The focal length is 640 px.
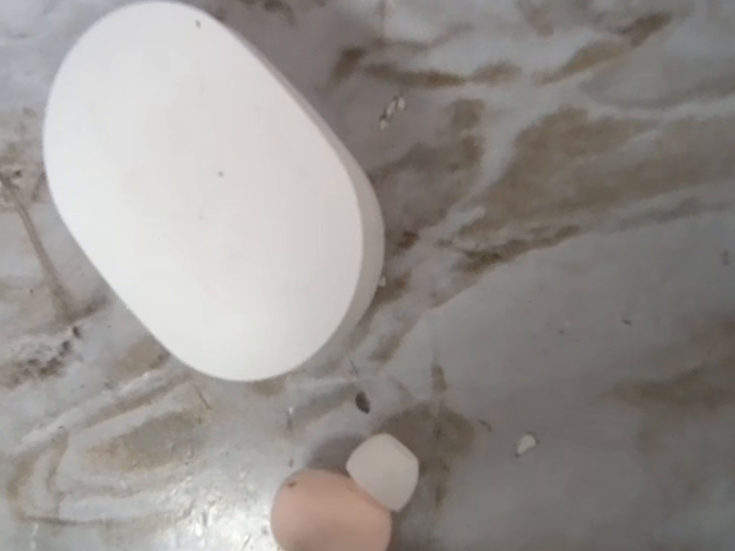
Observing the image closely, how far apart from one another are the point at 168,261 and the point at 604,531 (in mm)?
84

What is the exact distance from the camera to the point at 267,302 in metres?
0.09

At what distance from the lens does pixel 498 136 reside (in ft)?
0.36

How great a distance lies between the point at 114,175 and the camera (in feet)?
0.33

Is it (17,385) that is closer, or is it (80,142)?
(80,142)

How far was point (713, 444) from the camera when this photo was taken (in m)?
0.10

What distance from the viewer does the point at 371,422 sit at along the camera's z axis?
11.6 centimetres

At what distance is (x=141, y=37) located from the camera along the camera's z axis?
9.8 cm

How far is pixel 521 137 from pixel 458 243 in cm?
1.9

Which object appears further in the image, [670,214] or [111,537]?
[111,537]

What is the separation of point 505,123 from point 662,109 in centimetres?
2.4

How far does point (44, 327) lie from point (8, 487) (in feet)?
0.12

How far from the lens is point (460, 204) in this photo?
0.11 meters

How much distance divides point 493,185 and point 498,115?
0.01 metres

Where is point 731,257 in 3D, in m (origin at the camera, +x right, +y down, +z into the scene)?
(0.057, -0.002, 0.103)

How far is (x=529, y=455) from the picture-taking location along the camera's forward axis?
0.362ft

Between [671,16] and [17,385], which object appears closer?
[671,16]

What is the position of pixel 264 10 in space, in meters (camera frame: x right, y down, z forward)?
(-0.019, -0.045, 0.119)

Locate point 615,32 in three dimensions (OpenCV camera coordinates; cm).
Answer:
(3.9, -3.6, 10.7)

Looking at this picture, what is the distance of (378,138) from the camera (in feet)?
0.38

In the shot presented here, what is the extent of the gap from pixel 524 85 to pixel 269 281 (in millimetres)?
53
